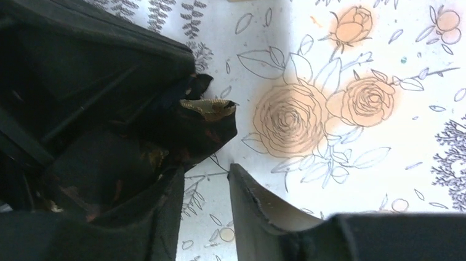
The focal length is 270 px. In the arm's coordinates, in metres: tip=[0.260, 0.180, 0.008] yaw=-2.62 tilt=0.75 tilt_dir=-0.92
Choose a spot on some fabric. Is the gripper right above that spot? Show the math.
Fabric: pixel (335, 62)
Going straight down, the gripper lands at: (208, 168)
Gap right in the picture ≈ 0.067 m
Gap up in the picture ≈ 0.058 m
Picture right, in the arm's axes = (cos(yaw), sin(yaw)) = (cos(-2.62), sin(-2.62)) = (-0.867, -0.498)
Picture up, in the arm's axes = (-sin(yaw), cos(yaw)) = (0.498, -0.867)
Move = gap right * picture right + gap up * picture up = 0.067 * (-0.867, -0.498) + 0.058 * (0.498, -0.867) = (-0.029, -0.084) m
New position = tip + move = (0.260, 0.180) + (-0.029, -0.084) = (0.231, 0.096) m
Distance to move = sqrt((-0.029)^2 + (-0.084)^2) = 0.089 m
Lined up (within 0.02 m)? 0.089 >= 0.02, so no
